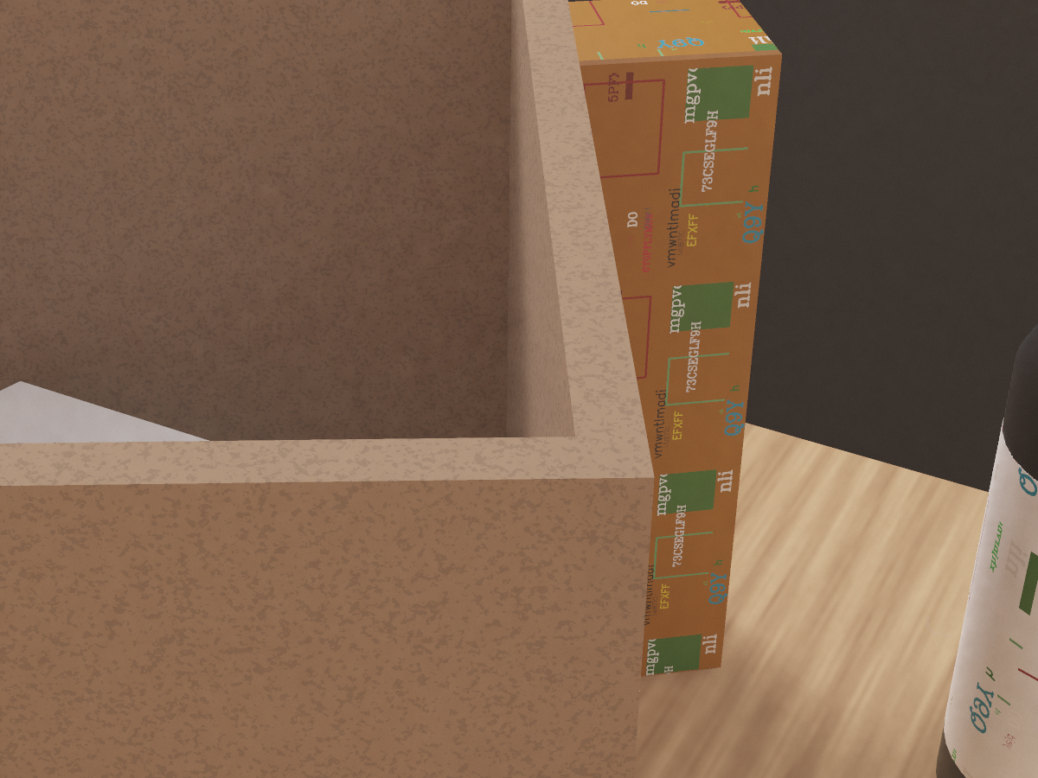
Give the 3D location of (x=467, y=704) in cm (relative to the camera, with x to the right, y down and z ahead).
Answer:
(-0.6, 3.7, 20.7)

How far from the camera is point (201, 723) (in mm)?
207

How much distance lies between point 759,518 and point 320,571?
36.9 centimetres

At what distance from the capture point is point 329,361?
0.406m

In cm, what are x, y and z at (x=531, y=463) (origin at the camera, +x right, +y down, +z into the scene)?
(0.1, 0.8, 19.2)

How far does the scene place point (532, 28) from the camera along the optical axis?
0.300 m

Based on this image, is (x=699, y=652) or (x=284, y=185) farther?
(x=699, y=652)

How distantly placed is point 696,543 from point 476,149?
13.8 cm

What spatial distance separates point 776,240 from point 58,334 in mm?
580

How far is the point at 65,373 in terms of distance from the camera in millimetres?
404

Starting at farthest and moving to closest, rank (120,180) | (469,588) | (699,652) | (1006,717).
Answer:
(699,652), (1006,717), (120,180), (469,588)

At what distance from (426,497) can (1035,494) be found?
23.2 cm

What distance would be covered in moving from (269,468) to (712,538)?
11.30 inches

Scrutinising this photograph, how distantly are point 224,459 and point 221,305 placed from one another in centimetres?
20.9

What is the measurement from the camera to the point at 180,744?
0.208 m

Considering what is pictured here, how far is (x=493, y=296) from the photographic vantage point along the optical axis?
0.398 metres

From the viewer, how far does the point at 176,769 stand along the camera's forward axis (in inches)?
8.29

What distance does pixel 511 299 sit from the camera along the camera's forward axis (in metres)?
0.378

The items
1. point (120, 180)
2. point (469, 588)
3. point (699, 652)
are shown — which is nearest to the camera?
point (469, 588)

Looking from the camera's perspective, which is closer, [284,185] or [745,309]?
[284,185]

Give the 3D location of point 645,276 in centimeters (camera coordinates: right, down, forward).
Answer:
(3.0, -2.7, 41.7)

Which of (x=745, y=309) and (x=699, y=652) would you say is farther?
(x=699, y=652)

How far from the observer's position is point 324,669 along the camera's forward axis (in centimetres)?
20.3
